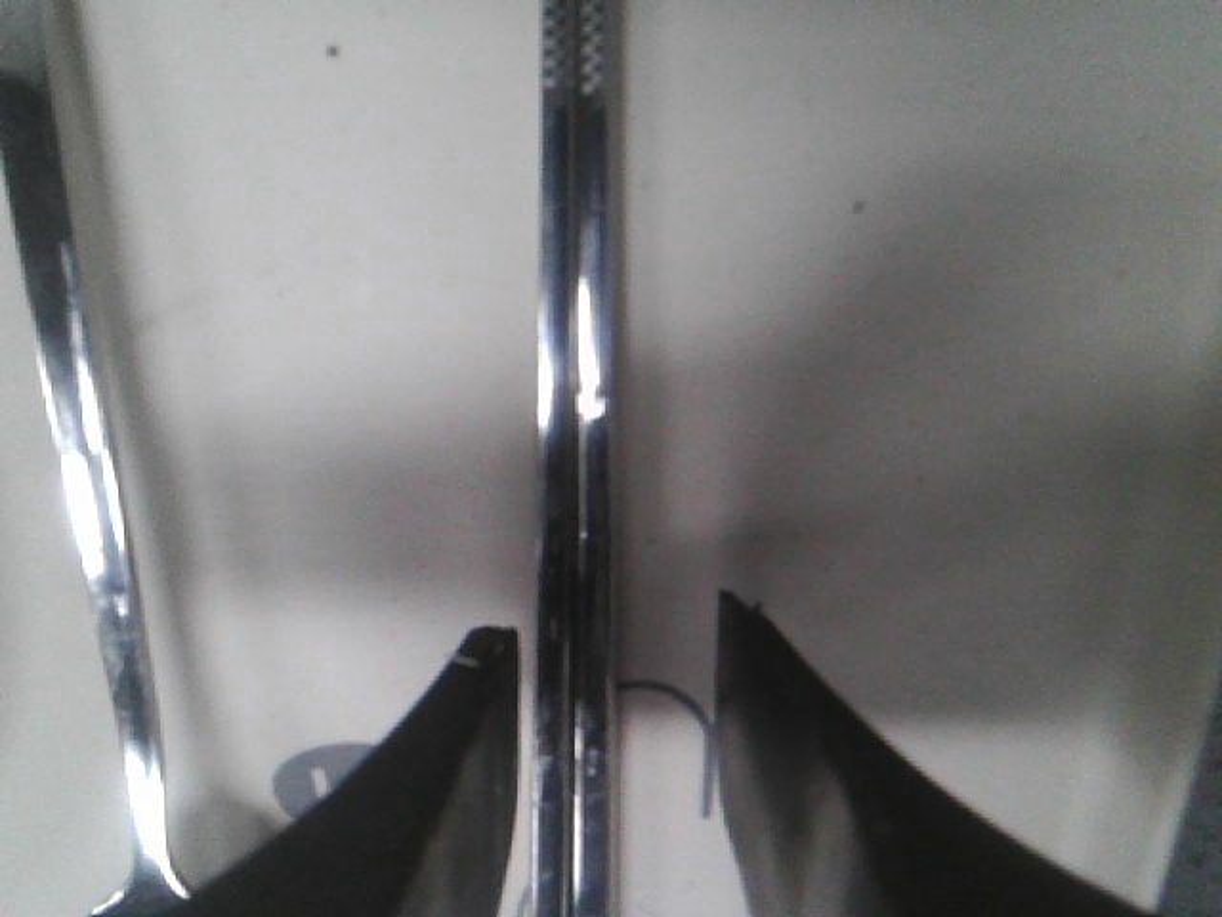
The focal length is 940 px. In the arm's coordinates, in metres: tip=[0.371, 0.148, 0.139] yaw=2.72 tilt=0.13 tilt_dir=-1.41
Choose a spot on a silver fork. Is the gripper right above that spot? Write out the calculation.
Silver fork: at (155, 889)
Spot straight below the gripper: (637, 621)
Gap right in the image ~ -0.076 m
Gap up in the image ~ -0.043 m
Image right, in the arm's axes = (cos(yaw), sin(yaw)) = (cos(2.72), sin(2.72)) = (-0.912, 0.409)
Image up, in the arm's axes = (-sin(yaw), cos(yaw)) = (-0.409, -0.912)
Move = gap right * image right + gap up * image up = -0.076 * (-0.912, 0.409) + (-0.043) * (-0.409, -0.912) = (0.087, 0.008) m
Target = tip + move = (0.371, 0.148) + (0.087, 0.008) = (0.458, 0.156) m
Length of the move = sqrt(0.087**2 + 0.008**2) = 0.087 m
Lined up (within 0.02 m)? 0.087 >= 0.02, so no
